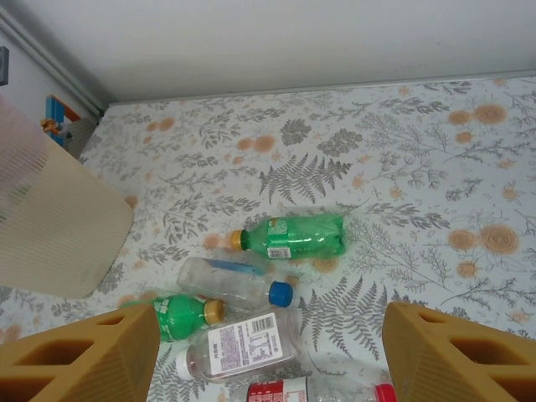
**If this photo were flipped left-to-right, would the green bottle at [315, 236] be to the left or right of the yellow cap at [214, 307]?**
left

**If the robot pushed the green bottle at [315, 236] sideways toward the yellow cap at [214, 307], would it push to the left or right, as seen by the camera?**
left

